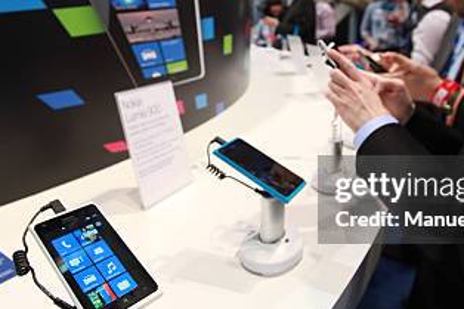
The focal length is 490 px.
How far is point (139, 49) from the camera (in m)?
0.914
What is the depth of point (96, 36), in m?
0.836
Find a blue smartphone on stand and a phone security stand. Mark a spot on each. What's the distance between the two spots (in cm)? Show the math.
Blue smartphone on stand: at (262, 169), depth ≈ 60.3 cm
Phone security stand: at (271, 243), depth ≈ 62.7 cm
Offset in the image plane ≈ 10.0 cm
Depth offset = 62.7 − 60.3 = 2.4 cm
Total distance = √(offset in the image plane² + depth offset²) = √(10.0² + 2.4²) = 10.3 cm
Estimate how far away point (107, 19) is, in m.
0.842
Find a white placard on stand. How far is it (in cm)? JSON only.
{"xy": [154, 141], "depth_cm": 75.6}
